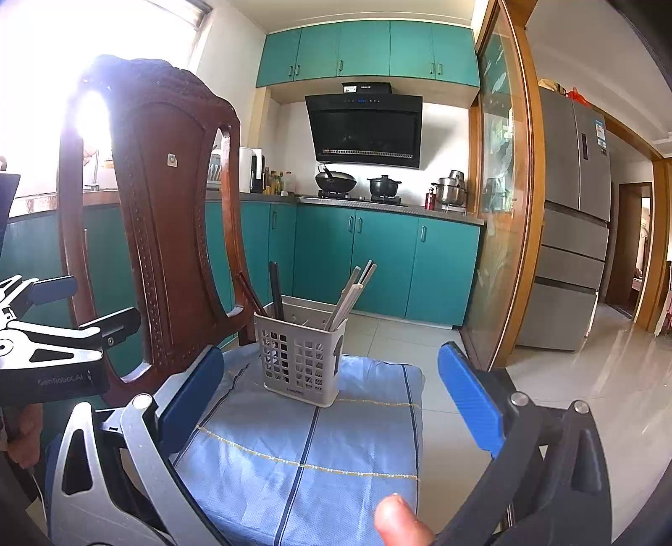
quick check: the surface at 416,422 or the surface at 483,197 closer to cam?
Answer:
the surface at 416,422
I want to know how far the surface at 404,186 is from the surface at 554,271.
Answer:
1294 mm
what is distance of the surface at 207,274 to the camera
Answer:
457 mm
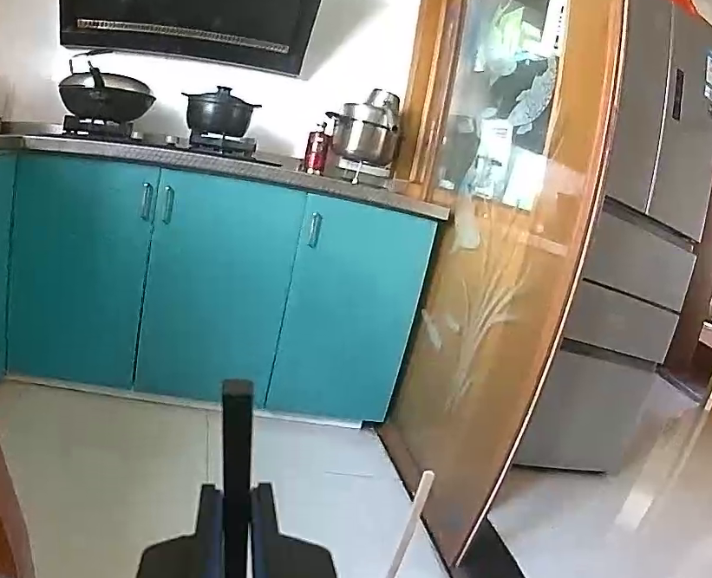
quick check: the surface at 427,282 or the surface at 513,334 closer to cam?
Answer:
the surface at 513,334
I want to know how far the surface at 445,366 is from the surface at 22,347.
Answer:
1219 mm
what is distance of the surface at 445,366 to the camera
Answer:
1423 mm
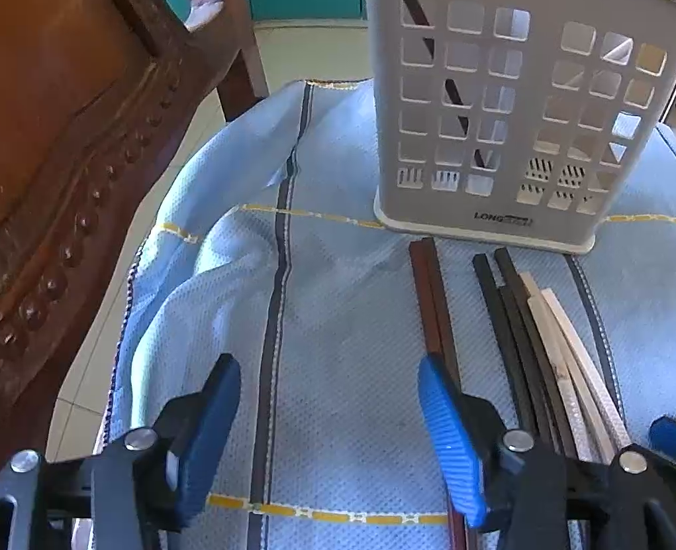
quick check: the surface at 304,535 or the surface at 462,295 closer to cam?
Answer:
the surface at 304,535
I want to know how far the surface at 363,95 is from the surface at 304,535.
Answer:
292 mm
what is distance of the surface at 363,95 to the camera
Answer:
296 mm
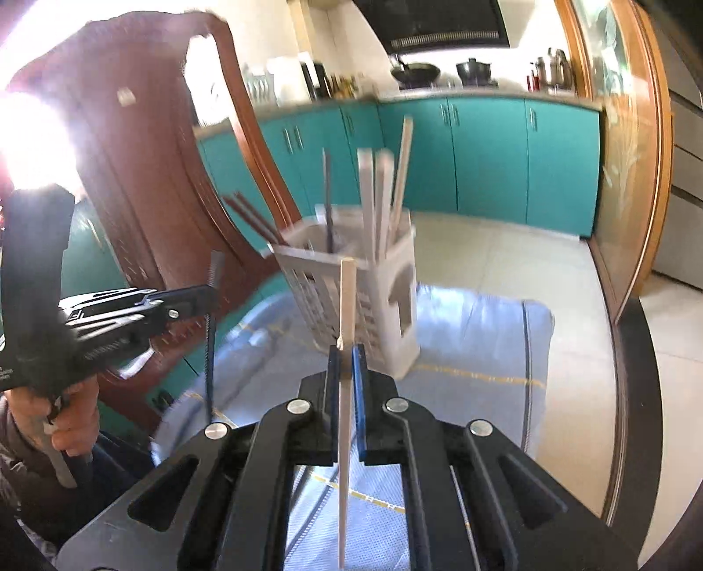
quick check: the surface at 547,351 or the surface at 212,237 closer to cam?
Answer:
the surface at 547,351
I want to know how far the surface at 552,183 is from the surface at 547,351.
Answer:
1245 mm
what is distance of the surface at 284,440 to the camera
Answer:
61 mm
